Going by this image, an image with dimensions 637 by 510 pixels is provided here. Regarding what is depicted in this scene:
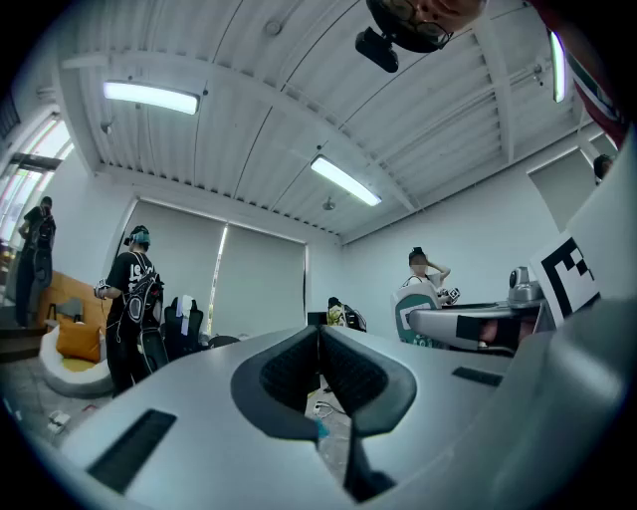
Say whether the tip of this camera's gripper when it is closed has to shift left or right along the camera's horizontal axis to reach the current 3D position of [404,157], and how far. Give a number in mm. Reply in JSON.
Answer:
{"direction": "right", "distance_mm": 1309}

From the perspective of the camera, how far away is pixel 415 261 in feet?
4.380

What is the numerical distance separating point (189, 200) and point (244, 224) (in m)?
1.170

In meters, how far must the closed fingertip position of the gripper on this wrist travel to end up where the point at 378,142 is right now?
2.425

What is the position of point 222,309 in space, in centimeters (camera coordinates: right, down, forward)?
(-176.1, 99.4, 237.7)

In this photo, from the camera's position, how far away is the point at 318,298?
3.459 meters

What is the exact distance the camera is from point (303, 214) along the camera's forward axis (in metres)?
3.332

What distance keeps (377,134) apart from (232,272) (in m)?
3.296

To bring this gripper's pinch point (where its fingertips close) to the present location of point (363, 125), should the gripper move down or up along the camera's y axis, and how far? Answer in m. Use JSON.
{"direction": "up", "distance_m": 1.682}

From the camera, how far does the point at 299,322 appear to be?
3.196 metres

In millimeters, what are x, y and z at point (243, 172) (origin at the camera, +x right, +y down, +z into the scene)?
(-1244, -1342, 2137)

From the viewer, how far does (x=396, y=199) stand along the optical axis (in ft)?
9.337

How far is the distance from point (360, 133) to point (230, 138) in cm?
173.9

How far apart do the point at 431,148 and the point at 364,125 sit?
113.6 centimetres

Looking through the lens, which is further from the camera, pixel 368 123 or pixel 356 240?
pixel 356 240

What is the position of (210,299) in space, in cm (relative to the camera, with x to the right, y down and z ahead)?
(-194.3, 79.8, 229.3)

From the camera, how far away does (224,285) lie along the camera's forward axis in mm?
2518

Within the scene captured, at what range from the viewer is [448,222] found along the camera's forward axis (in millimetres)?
2411

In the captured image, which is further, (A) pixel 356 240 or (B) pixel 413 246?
(A) pixel 356 240

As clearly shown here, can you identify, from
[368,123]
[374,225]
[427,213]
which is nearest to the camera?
[368,123]

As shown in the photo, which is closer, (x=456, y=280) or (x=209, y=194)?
(x=456, y=280)

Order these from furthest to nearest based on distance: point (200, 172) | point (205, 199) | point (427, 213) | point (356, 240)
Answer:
1. point (356, 240)
2. point (427, 213)
3. point (205, 199)
4. point (200, 172)

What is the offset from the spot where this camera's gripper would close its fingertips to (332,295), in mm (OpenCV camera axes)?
(336, 984, 3639)

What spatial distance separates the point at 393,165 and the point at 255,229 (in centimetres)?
293.8

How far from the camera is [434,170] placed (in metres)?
2.060

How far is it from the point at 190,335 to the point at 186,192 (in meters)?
2.455

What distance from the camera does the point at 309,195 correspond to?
2765 millimetres
